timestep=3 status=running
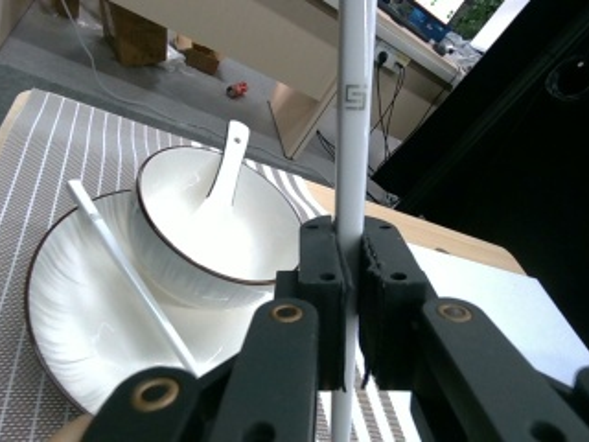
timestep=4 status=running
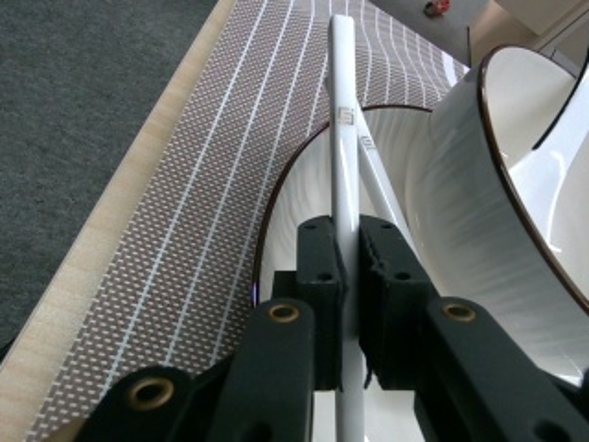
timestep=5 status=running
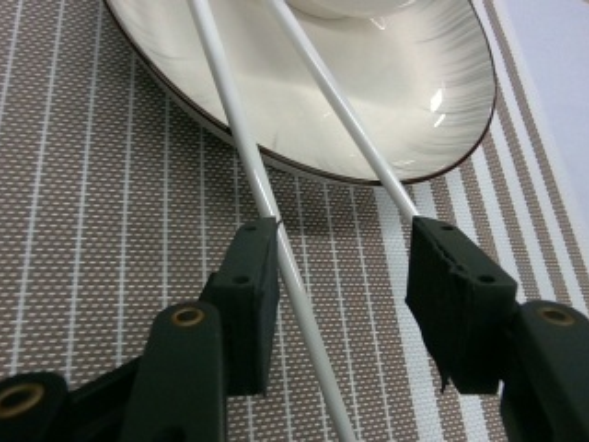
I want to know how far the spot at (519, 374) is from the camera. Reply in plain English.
0.066 metres, roughly.
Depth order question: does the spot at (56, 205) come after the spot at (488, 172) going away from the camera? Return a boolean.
False
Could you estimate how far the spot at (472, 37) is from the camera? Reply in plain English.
Roughly 0.204 metres from the viewpoint.
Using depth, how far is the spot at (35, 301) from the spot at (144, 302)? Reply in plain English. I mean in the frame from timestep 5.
Looks like 0.029 metres.
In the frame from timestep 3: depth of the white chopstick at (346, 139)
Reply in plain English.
That's 0.092 metres.
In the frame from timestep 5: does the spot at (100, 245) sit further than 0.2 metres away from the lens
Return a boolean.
False
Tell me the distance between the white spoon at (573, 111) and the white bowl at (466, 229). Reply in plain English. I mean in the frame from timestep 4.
0.088 metres or so.
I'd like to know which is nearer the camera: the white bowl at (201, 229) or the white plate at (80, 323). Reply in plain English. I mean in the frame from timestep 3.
The white plate sits closer.
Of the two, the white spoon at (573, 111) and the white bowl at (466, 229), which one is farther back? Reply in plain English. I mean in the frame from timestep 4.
The more distant is the white spoon.
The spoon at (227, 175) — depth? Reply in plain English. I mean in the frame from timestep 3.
It's roughly 0.287 metres from the lens.
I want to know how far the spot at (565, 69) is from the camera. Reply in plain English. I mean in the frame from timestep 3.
Maybe 1.311 metres.
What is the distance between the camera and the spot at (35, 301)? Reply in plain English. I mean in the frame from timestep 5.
Estimated at 0.116 metres.
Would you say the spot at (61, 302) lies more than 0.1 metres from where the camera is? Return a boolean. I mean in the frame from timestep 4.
True
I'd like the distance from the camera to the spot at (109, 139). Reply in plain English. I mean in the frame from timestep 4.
It's roughly 0.840 metres from the lens.
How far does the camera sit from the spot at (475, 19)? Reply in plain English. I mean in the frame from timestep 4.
It's 1.901 metres away.
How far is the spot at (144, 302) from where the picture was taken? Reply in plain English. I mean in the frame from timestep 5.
I'd say 0.127 metres.
